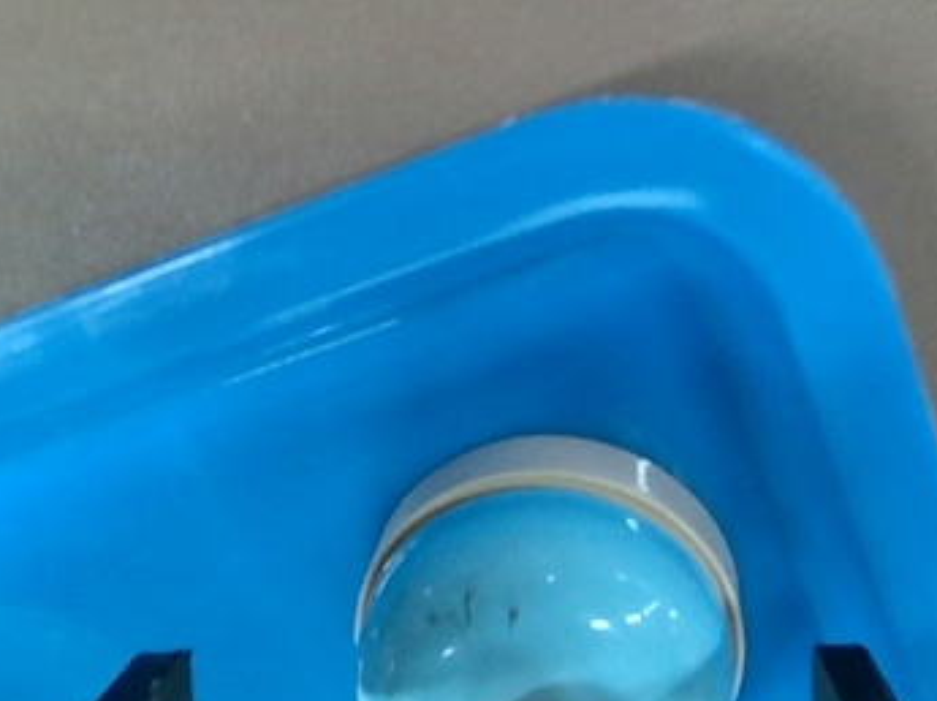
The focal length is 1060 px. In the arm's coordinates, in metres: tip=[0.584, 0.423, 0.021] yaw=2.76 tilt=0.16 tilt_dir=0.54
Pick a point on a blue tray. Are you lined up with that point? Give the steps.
Blue tray: at (169, 457)
Where the gripper would land: (502, 666)
Offset right in the image ≈ -0.060 m
Offset up in the image ≈ 0.026 m
Image right, in the arm's axes = (cos(yaw), sin(yaw)) = (cos(2.76), sin(2.76)) = (-0.928, 0.372)
Image up, in the arm's axes = (-sin(yaw), cos(yaw)) = (-0.372, -0.928)
Move = offset right · image right + offset up · image up = -0.060 · (-0.928, 0.372) + 0.026 · (-0.372, -0.928) = (0.046, -0.046) m
Goal = tip + move = (0.584, 0.423) + (0.046, -0.046) = (0.630, 0.377) m
Length of the move = √(0.046² + (-0.046)²) = 0.065 m
Lined up (within 0.02 m)? 0.065 ≥ 0.02, so no
